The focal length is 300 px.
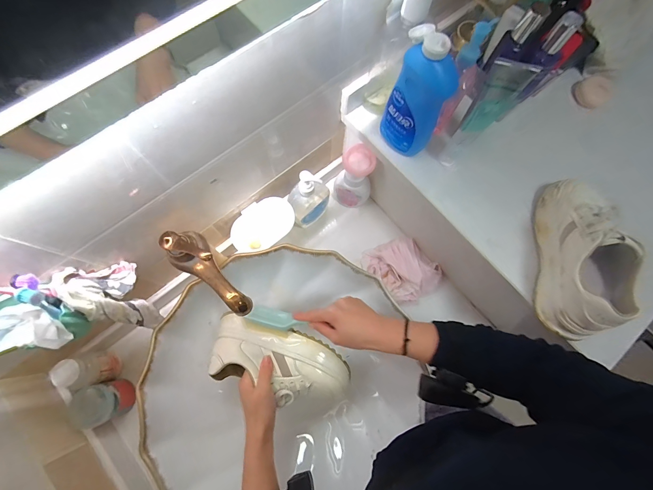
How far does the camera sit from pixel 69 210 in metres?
0.337

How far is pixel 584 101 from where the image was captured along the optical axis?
0.567 meters

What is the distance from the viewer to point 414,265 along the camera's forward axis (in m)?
0.672

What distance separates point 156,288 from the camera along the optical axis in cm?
59.5

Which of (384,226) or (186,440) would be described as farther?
(384,226)

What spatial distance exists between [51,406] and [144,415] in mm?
237

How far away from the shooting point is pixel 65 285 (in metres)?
0.393

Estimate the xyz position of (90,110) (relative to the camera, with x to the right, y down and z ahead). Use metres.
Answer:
(-0.531, -0.303, 0.679)

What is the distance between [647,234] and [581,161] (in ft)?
0.775

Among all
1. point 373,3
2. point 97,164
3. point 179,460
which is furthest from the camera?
point 179,460

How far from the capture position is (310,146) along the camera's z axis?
632mm

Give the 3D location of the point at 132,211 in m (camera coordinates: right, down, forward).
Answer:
(-0.262, -0.046, 0.409)

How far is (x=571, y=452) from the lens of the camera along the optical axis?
0.931 ft

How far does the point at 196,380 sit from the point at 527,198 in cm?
66.3

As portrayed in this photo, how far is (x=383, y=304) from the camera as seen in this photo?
1.747 feet

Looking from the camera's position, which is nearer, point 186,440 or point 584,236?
point 584,236

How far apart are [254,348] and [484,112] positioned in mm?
489

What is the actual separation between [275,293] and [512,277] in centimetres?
42.2

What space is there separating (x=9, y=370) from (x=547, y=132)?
1.289m

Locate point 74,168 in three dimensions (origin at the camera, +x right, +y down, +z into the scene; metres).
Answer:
(-0.245, -0.074, 0.293)

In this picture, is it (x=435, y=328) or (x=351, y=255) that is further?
(x=351, y=255)

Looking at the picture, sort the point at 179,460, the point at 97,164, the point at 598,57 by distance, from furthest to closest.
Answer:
the point at 598,57 > the point at 179,460 > the point at 97,164

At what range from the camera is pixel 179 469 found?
1.532 feet
